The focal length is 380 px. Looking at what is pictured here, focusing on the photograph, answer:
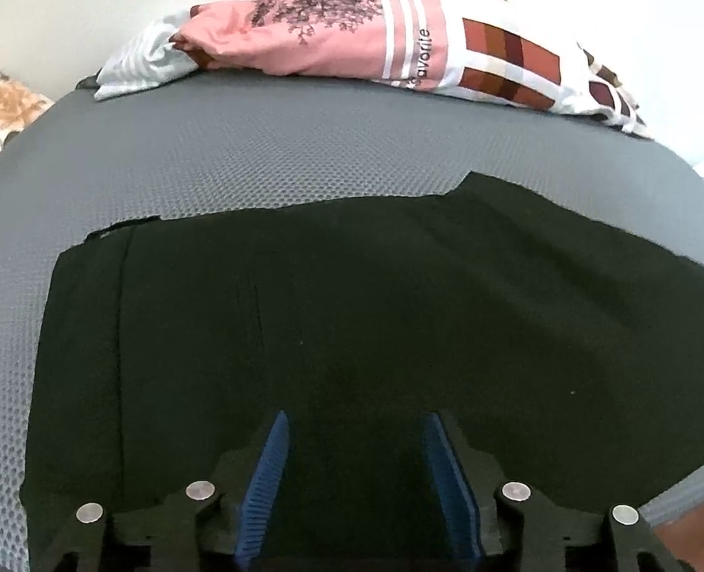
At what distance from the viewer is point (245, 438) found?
0.13 meters

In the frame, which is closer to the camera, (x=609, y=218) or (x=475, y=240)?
(x=475, y=240)

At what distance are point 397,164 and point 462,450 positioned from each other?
0.26m

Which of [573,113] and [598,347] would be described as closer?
[598,347]

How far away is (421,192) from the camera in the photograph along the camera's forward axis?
281mm

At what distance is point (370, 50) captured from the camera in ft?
1.29

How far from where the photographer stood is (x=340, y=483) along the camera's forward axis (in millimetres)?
126

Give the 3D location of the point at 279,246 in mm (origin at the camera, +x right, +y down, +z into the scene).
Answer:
(-36, -20, 193)

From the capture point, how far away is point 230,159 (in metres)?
0.29

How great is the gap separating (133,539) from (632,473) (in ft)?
0.68

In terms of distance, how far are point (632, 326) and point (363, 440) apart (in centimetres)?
18.5

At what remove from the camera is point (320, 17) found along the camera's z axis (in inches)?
14.92

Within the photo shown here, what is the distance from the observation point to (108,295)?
0.15 m

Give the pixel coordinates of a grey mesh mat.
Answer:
[230, 169]

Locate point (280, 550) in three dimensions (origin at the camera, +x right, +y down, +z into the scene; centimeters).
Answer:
(-2.5, 9.0, 10.9)

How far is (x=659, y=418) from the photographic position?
158mm

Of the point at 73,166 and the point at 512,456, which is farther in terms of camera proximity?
the point at 73,166

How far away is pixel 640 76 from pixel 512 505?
0.97 meters
